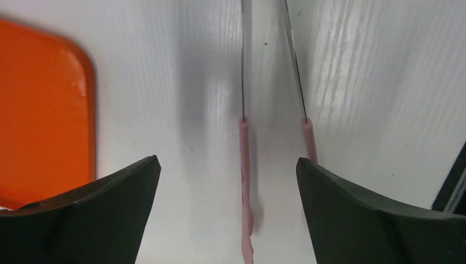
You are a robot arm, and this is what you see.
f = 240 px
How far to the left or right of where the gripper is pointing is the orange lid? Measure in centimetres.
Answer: About 14.4 cm to the left, I think.
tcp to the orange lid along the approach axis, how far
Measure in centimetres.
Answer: It's 6.8 cm.
